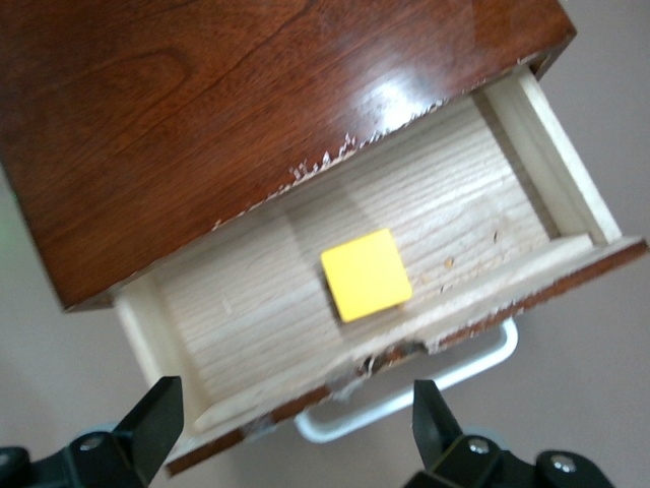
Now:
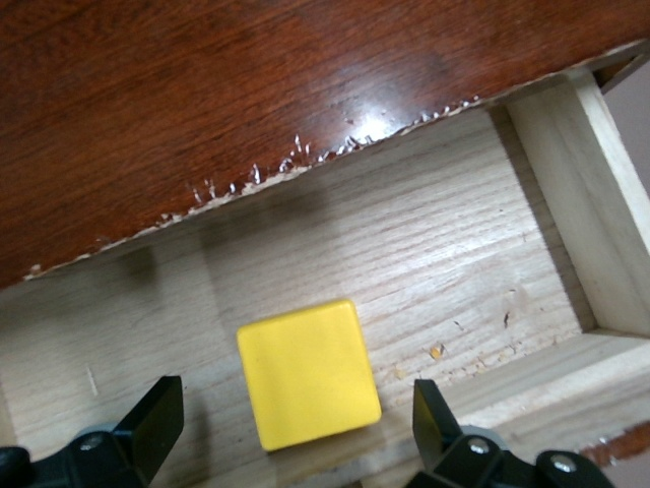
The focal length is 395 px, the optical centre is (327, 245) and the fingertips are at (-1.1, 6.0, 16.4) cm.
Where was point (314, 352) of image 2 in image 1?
[368, 261]
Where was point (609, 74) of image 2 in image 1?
[536, 67]
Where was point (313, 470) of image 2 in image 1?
[374, 335]
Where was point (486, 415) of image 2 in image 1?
[480, 291]
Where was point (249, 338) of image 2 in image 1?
[327, 256]
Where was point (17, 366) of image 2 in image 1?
[179, 300]
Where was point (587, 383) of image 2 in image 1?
[543, 265]
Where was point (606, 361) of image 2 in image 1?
[556, 251]
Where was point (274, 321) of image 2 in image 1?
[342, 245]
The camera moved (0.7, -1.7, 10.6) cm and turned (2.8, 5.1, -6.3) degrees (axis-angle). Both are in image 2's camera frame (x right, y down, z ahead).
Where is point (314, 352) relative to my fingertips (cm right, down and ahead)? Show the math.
Match in image 1: (368, 261)
Lens distortion: small
With the camera's turn undone = (368, 261) rotated by (-2.8, -5.1, 6.3) degrees = (330, 283)
Disparity in y = 283 - 352 = -69 px
Pixels from centre = 283 - 245 = 38 px
Depth = (focal length * move down - pixels from centre * move ahead) / disparity = (395 * (-1.7) - 38 * 10.6) / (-69) = (-671.5 - 402.8) / (-69) = -1074.3 / (-69) = 15.6 cm
Right of the camera = (x - centre x) * depth / focal length = (314 - 327) * 15.6 / 395 = -0.5 cm
Down from the camera = (y - centre y) * depth / focal length = (352 - 245) * 15.6 / 395 = 4.2 cm
Offset = (right, down, depth) - fingertips = (-0.5, 4.2, 15.6) - (-1.1, 6.0, 16.4) = (0.6, -1.8, -0.8) cm
Is that point where the fingertips would close? maybe
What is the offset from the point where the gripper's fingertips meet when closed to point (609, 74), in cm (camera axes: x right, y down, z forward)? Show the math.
Match in image 1: (536, 67)
Lens distortion: small
With the camera's turn undone = (536, 67) rotated by (-2.8, -5.1, 6.3) degrees = (505, 117)
Disparity in x = 505 - 609 = -104 px
Pixels from centre = 505 - 327 = 178 px
Depth = (focal length * move right - pixels from centre * move ahead) / disparity = (395 * 0.7 - 178 * 10.6) / (-104) = (276.5 - 1886.8) / (-104) = -1610.3 / (-104) = 15.5 cm
Right of the camera ≈ 11.2 cm
Down from the camera ≈ -6.8 cm
Offset = (right, down, depth) - fingertips = (11.2, -6.8, 15.5) - (-1.1, 6.0, 16.4) = (12.3, -12.8, -0.9) cm
Is that point where the fingertips would close? no
